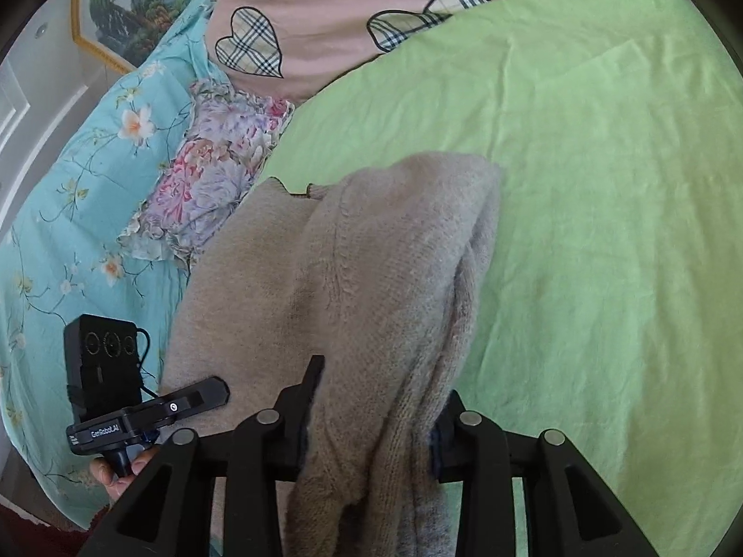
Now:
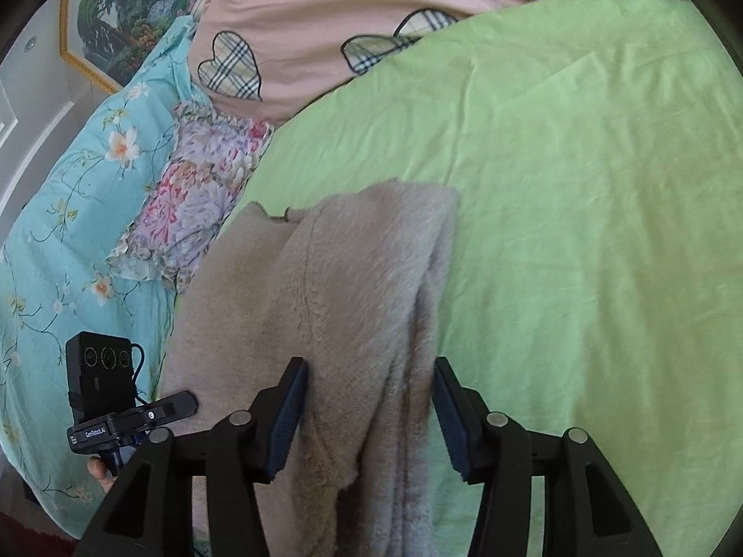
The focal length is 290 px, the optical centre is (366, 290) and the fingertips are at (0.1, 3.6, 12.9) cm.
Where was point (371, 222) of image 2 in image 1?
[406, 189]
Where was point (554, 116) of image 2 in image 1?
[598, 99]
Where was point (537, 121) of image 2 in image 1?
[581, 103]
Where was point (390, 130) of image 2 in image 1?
[422, 106]
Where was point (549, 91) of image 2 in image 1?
[592, 73]
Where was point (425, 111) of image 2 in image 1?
[461, 86]
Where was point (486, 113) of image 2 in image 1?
[527, 90]
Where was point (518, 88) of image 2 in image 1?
[560, 68]
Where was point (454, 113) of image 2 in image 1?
[492, 90]
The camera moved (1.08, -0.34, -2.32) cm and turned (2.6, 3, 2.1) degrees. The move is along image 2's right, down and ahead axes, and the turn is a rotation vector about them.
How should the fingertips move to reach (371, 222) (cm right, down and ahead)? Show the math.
In image 1: (406, 189)
Lens distortion: small
Without the rotation = (406, 189) rotated by (-2.6, -3, -2.1) degrees = (387, 203)
Disparity in y = 203 - 222 = -19 px
Pixels from centre = 203 - 290 = -87 px
Depth = (focal length × move down - pixels from centre × move ahead) / disparity = (290 × (-0.34) - (-87) × (-2.32)) / (-19) = (-98.6 - 201.84) / (-19) = -300.44 / (-19) = 15.8 cm
Right of the camera = (x - centre x) × depth / focal length = (371 - 366) × 15.8 / 290 = 0.3 cm
Down from the camera = (y - centre y) × depth / focal length = (222 - 290) × 15.8 / 290 = -3.7 cm
From the fingertips = (right, down, depth) - fingertips = (0.3, -3.7, 15.8) - (0.1, 3.6, 12.9) = (0.2, -7.3, 2.9) cm
Between the fingers? no
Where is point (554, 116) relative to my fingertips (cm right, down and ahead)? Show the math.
In image 1: (598, 99)
Lens distortion: too large to triangulate
Depth ≈ 16.1 cm
Right of the camera ≈ 14.7 cm
Down from the camera ≈ -13.7 cm
From the fingertips = (right, down, depth) - fingertips = (14.7, -13.7, 16.1) - (0.1, 3.6, 12.9) = (14.6, -17.3, 3.2) cm
Between the fingers? no
